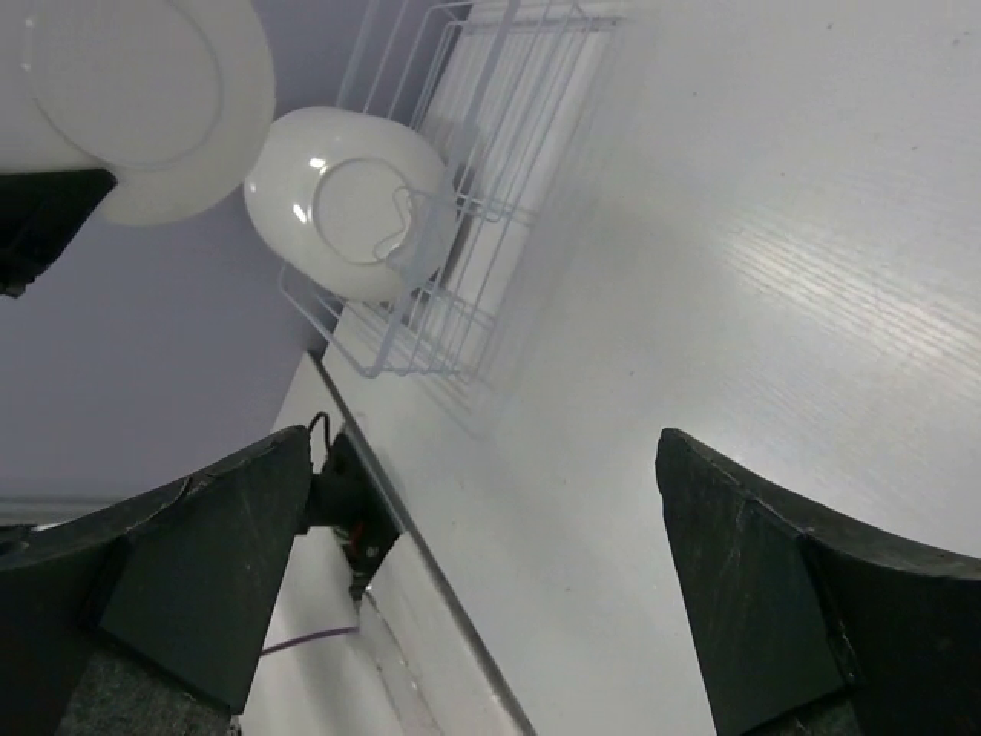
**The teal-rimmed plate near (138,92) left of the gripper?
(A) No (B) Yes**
B

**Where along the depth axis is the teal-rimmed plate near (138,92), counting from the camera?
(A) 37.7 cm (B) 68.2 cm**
A

